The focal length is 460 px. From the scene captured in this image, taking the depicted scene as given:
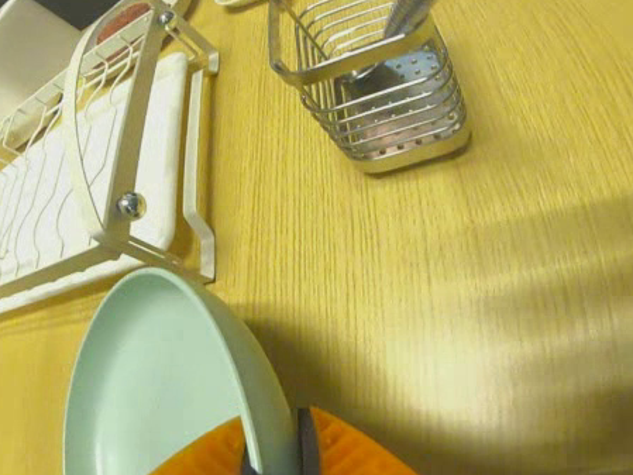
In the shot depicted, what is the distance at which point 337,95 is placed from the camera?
0.234 meters

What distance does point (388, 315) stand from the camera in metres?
0.225

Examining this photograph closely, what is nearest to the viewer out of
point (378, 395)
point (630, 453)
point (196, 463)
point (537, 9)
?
point (196, 463)

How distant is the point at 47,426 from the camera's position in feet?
0.967

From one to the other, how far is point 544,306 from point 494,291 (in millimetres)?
26

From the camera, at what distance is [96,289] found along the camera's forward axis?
1.070ft

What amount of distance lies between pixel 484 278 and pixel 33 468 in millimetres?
380

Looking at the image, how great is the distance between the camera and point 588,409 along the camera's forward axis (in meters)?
0.161

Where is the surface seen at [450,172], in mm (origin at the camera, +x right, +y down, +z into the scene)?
(72, -40, 240)

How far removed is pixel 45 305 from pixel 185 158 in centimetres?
19.9

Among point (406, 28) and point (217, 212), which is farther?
point (217, 212)

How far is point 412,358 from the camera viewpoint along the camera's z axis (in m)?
0.210

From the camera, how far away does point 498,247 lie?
0.211 m

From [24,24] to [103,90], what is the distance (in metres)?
0.213

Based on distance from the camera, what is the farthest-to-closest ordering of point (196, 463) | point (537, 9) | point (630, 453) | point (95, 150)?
1. point (95, 150)
2. point (537, 9)
3. point (630, 453)
4. point (196, 463)

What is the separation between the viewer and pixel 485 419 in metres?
0.181

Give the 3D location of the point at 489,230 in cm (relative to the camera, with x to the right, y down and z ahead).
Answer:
(8.6, -0.4, 21.7)

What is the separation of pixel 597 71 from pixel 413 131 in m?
0.124

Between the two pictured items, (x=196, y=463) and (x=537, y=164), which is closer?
(x=196, y=463)

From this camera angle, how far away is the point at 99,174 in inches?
14.49

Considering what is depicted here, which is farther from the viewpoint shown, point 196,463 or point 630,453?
point 630,453

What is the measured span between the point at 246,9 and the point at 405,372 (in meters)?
0.411

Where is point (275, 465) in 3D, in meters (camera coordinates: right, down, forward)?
(-0.010, 0.068, 0.106)
